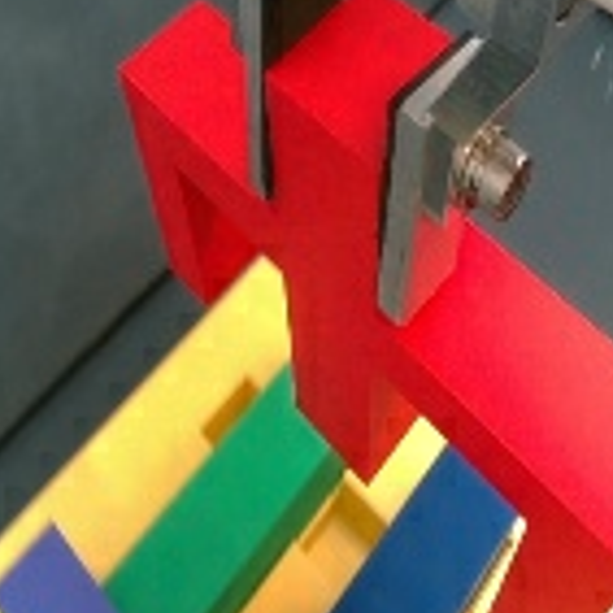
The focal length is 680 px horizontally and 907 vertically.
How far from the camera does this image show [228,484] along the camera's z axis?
28.3 centimetres

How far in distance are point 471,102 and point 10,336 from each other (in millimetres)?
339

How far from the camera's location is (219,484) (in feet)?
0.93

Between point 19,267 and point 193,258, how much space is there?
0.667 feet

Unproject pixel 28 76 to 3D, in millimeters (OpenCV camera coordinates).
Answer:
(-158, -98, 389)

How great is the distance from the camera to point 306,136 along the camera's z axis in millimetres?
136

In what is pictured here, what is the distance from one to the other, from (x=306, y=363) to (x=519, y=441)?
0.07 metres

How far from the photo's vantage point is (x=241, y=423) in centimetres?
29.5

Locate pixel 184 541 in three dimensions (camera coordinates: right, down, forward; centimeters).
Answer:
(-4.9, 7.1, 27.1)

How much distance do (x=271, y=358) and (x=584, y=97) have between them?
1.027 feet

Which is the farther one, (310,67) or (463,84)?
(310,67)

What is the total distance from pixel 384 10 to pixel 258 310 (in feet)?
0.74

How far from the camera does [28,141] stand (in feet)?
1.28

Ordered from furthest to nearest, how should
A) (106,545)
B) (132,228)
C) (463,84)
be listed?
(132,228)
(106,545)
(463,84)

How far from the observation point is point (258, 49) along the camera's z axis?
0.14m

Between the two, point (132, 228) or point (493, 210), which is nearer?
point (493, 210)

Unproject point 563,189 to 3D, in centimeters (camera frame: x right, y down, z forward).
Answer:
(17.6, -6.0, 47.1)

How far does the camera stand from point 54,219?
397mm

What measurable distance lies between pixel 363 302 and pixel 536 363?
0.04 metres

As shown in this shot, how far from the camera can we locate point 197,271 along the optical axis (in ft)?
0.76

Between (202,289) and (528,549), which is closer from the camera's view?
(528,549)

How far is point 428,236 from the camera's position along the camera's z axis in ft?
0.42

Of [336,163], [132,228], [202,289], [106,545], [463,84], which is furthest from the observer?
[132,228]
